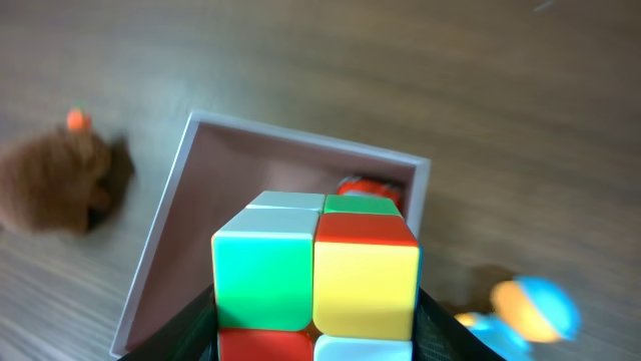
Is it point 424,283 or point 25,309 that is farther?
point 25,309

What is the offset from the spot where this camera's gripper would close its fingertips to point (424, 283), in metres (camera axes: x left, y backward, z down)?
(-0.100, -0.207, 0.062)

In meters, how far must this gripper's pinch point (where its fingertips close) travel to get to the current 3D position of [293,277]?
0.022

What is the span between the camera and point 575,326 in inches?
11.04

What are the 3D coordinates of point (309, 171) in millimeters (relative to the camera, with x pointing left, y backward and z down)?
(8, -337, -8)

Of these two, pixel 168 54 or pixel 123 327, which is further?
pixel 168 54

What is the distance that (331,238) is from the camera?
0.077 m

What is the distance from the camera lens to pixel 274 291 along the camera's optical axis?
78 millimetres

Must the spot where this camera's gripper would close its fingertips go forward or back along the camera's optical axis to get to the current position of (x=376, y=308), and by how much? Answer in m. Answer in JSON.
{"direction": "back", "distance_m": 0.018}

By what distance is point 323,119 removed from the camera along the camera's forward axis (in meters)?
0.351

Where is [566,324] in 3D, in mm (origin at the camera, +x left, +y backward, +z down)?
(-186, -241, 108)

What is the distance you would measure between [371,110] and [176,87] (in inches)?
8.97

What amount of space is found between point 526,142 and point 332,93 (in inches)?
8.00

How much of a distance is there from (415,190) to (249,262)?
18.0cm

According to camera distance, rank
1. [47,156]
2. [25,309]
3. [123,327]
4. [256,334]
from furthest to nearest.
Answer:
[25,309], [47,156], [123,327], [256,334]

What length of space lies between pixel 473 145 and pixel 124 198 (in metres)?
0.374

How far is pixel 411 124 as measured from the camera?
338 millimetres

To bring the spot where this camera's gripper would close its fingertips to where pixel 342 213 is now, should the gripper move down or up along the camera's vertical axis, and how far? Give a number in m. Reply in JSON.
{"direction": "up", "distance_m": 0.025}

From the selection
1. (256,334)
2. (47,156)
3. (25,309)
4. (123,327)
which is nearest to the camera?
(256,334)

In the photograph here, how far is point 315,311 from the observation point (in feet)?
0.257

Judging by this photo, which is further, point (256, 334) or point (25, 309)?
point (25, 309)

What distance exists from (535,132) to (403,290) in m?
0.324

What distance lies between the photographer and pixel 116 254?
34.3 centimetres

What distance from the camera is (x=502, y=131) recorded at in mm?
326

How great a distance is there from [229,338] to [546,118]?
0.364 metres

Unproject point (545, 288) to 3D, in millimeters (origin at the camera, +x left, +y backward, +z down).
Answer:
(-179, -252, 85)

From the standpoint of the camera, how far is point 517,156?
318mm
